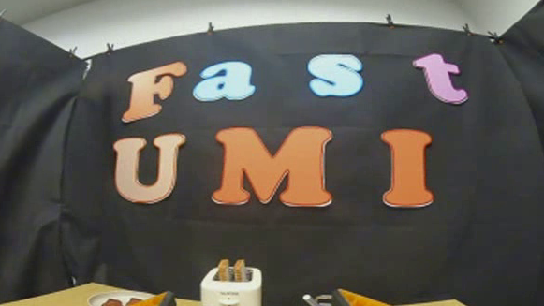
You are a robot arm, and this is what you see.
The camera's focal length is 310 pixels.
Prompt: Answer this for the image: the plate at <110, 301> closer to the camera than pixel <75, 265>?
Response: yes

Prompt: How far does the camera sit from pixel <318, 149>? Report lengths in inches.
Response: 37.2

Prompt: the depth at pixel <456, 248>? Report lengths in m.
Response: 0.811

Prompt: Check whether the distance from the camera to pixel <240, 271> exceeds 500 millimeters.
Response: yes

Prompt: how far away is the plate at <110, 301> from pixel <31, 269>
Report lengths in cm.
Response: 41.9

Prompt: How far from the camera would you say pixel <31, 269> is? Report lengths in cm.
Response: 76.9

